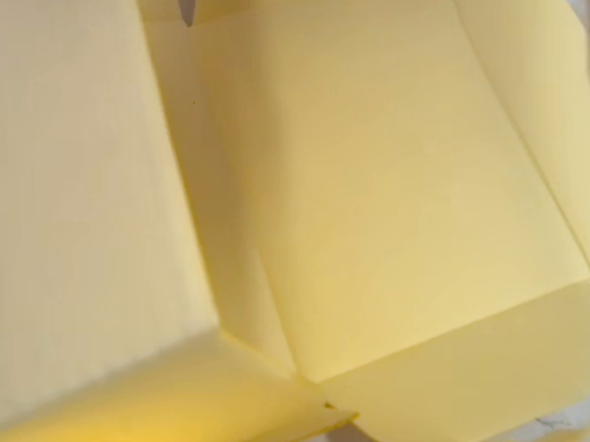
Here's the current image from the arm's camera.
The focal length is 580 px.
If I'm looking through this camera, how far away is the spot at column 538, row 161? (Unit: meters)
Around 0.202 m

If I'm looking through this camera, how far away is the spot at column 29, row 65? (Unit: meters)
Around 0.087 m

If I'm looking through this camera, how far away is the spot at column 129, row 157? (Unit: meters)
Around 0.078 m

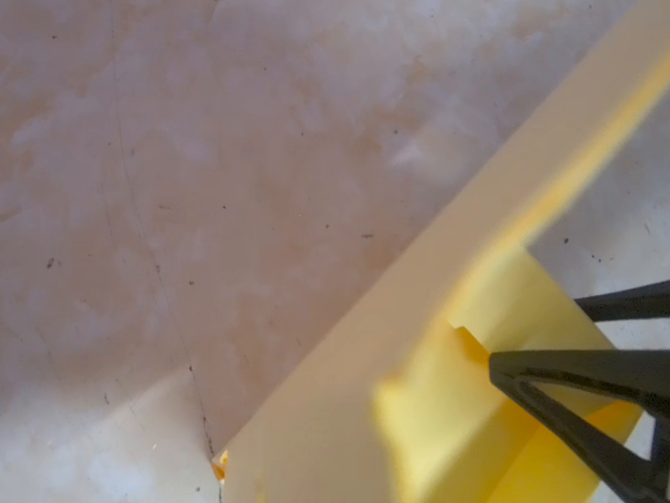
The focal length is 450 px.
If I'm looking through this camera, how far away is the spot at column 88, row 479? (Unit: meters)
Around 0.153 m

If I'm looking through this camera, how far away is the spot at column 234, row 311? (Unit: meters)
Around 0.197 m

If I'm looking through this camera, how far away is the spot at column 161, row 75? (Unit: meters)
Around 0.205 m

